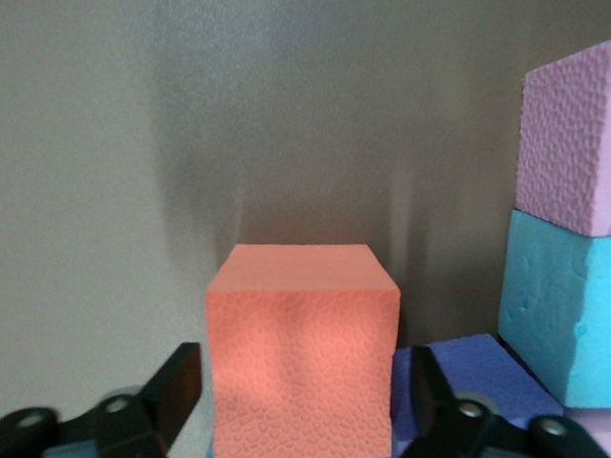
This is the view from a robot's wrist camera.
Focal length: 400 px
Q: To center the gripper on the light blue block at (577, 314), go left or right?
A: right
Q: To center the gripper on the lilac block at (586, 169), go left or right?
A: right
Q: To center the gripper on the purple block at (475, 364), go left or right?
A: right
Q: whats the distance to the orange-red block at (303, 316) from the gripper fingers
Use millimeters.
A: 54 millimeters
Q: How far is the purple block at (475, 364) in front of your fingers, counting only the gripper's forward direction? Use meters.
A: 0.006 meters
